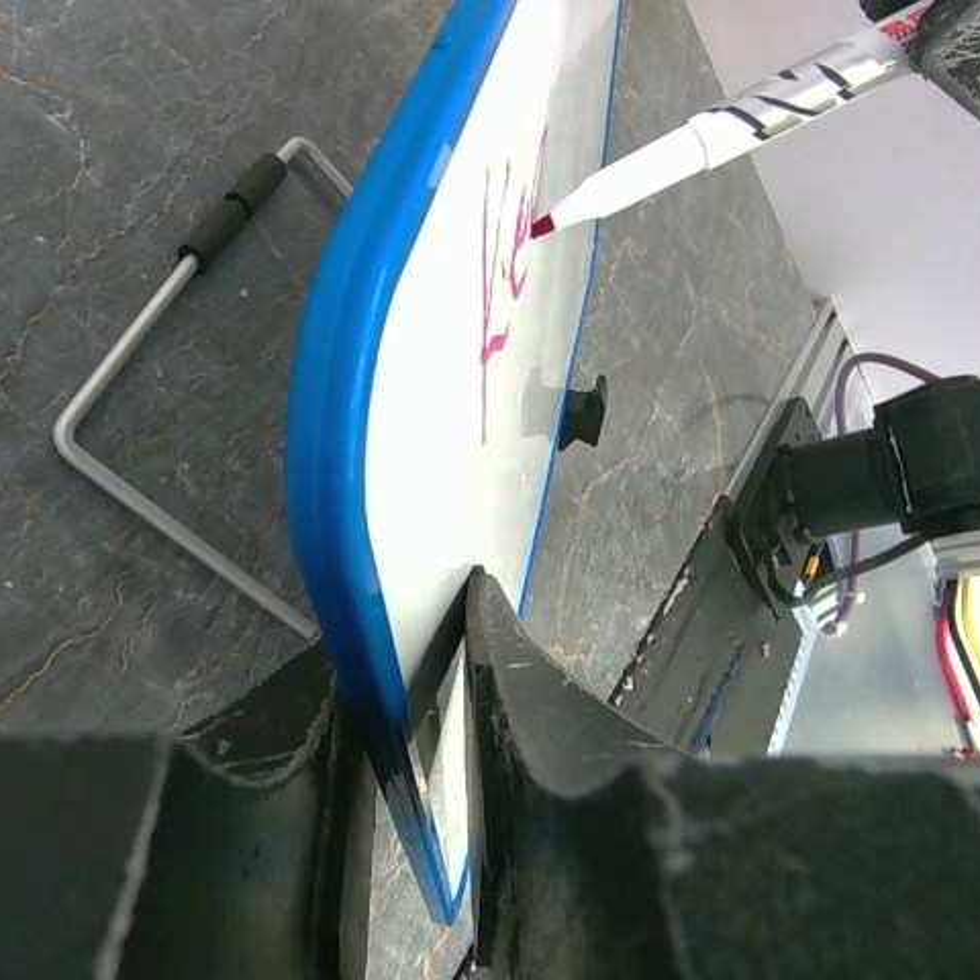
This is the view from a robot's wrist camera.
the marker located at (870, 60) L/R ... right
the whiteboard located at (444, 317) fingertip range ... 7.6 centimetres
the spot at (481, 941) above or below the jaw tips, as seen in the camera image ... below
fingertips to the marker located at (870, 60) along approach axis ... 6.3 centimetres
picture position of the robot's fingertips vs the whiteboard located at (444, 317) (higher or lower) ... lower
